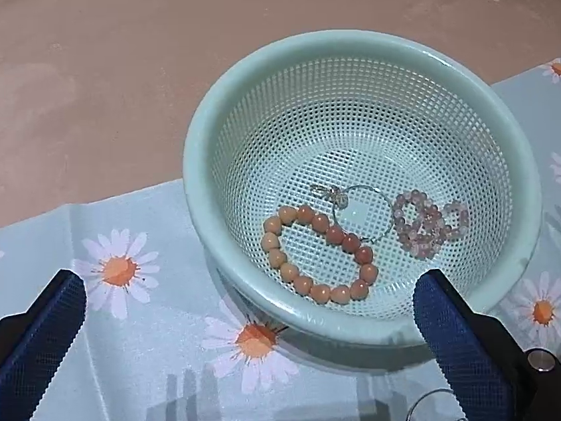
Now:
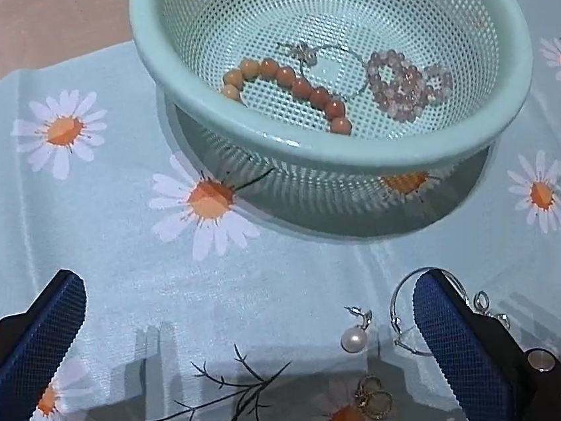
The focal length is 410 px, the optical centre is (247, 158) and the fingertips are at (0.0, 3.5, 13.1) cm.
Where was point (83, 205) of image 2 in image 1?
[142, 344]
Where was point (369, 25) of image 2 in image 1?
[395, 159]
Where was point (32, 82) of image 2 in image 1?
[83, 217]
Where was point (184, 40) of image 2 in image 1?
[227, 189]
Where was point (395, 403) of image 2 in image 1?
out of view
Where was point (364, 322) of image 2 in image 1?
out of view
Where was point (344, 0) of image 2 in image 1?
[372, 133]
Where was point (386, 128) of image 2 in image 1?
[408, 267]
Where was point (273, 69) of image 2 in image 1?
[309, 216]
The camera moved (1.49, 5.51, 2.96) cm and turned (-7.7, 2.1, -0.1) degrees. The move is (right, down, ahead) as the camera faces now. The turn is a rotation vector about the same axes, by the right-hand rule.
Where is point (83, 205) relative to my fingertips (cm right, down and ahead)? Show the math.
Match in image 1: (142, 344)
Lens distortion: too large to triangulate
Estimated depth ≈ 20.1 cm
Right of the camera ≈ -8.6 cm
Down from the camera ≈ 2.5 cm
From the fingertips = (right, down, depth) - fingertips = (-8.6, 2.5, 20.1) - (0.0, 3.5, 13.1) = (-8.6, -1.0, 7.0) cm
Between the fingers? no
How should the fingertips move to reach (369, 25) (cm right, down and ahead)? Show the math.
Match in image 1: (395, 159)
Lens distortion: too large to triangulate
Estimated depth ≈ 27.0 cm
Right of the camera ≈ 8.6 cm
Down from the camera ≈ -9.4 cm
From the fingertips = (right, down, depth) - fingertips = (8.6, -9.4, 27.0) - (0.0, 3.5, 13.1) = (8.6, -12.9, 13.9) cm
Between the fingers? no
